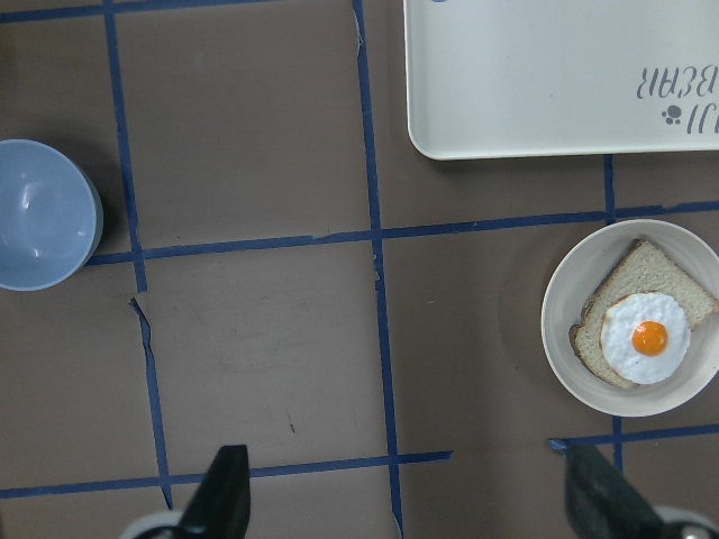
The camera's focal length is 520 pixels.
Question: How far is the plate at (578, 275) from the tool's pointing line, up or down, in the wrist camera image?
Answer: Up 1.2 cm.

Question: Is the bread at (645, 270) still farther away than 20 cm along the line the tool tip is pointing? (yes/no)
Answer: Yes.

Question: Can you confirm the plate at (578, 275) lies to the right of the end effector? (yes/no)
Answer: Yes.

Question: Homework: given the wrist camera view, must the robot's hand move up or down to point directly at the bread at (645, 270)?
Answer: Up.

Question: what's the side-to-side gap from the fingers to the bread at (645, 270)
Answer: Right 26.4 cm.

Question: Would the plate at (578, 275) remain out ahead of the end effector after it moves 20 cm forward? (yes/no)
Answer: Yes.

